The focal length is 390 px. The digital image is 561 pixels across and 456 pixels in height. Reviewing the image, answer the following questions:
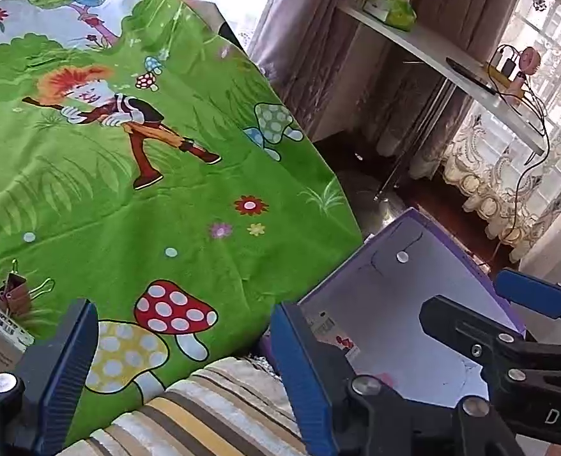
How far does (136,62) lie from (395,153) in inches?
55.19

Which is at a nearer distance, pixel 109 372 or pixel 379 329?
pixel 109 372

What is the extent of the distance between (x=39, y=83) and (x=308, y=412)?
1.688 ft

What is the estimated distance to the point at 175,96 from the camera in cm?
47.8

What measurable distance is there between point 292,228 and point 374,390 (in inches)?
12.67

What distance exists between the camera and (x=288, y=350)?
4.10 inches

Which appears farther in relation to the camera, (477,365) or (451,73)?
(451,73)

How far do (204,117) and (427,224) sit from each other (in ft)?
1.062

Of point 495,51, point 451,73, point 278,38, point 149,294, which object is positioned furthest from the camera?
point 495,51

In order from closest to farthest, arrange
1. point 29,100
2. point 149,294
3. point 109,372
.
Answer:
point 109,372 → point 149,294 → point 29,100

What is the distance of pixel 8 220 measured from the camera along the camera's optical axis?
27.3cm

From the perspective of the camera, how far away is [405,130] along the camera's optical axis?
1655 millimetres

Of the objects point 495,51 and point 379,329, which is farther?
point 495,51

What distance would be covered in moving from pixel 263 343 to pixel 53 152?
0.906 feet

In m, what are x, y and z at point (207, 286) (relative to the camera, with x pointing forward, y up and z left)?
(0.317, -0.048, 0.058)

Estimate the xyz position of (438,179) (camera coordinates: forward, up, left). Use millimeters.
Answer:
(1797, 216, -778)

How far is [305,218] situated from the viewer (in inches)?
16.47

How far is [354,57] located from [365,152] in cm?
54.9

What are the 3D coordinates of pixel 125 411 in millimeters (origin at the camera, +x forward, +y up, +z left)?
(223, -122, 94)

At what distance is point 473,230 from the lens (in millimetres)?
1703

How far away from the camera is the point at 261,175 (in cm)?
43.5

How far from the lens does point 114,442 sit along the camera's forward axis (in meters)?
0.177

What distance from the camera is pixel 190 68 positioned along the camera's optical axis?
1.612 ft
